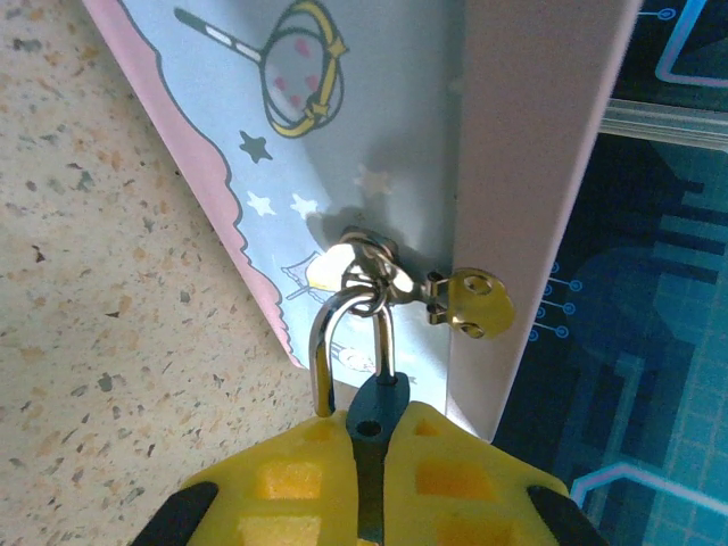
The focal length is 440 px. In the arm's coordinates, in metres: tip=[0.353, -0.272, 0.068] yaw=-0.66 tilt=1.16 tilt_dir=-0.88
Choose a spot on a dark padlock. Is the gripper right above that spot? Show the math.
Dark padlock: at (371, 412)
Spot straight below the gripper: (168, 350)
Offset right in the image ≈ -0.001 m
Offset up in the image ≈ 0.011 m (as if seen from straight overhead; perspective puts the point's pixel below the landing spot)
Image right, in the arm's axes = (cos(yaw), sin(yaw)) = (cos(-0.66), sin(-0.66)) = (0.790, -0.613)
Image up, in the arm's axes = (-sin(yaw), cos(yaw)) = (0.613, 0.790)
Move = offset right × image right + offset up × image up = -0.001 × (0.790, -0.613) + 0.011 × (0.613, 0.790) = (0.006, 0.009) m
Target = tip + move = (0.353, -0.272) + (0.006, 0.009) = (0.359, -0.263) m
Distance to move = √(0.006² + 0.009²) = 0.011 m
Lined up (within 0.02 m)? 0.011 < 0.02, so yes
